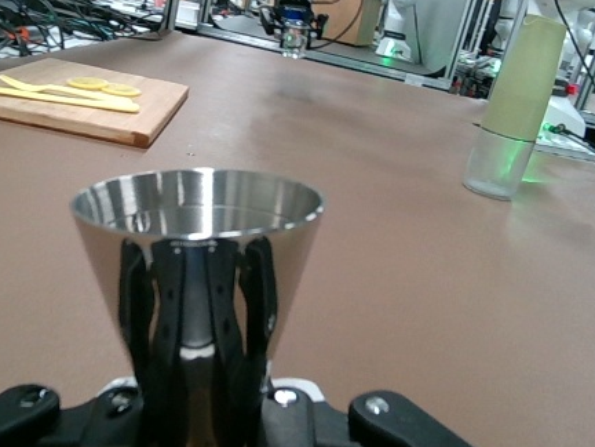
Taking the top-left corner as the origin, which would have the minimum y pixel coordinate, the jigger at [199, 250] or the tall green-sleeved bottle at [522, 87]?
the tall green-sleeved bottle

The gripper is over the tall green-sleeved bottle at [522, 87] and must go to the jigger at [199, 250]. Which way across the image should it move, left or right?
left

A curtain drawn across the picture starting from the right side would cover which first, the tall green-sleeved bottle at [522, 87] or the jigger at [199, 250]?
the tall green-sleeved bottle

Counting pixel rows from the top of the image, which of the jigger at [199, 250] or the tall green-sleeved bottle at [522, 87] has the higher row index?
the jigger

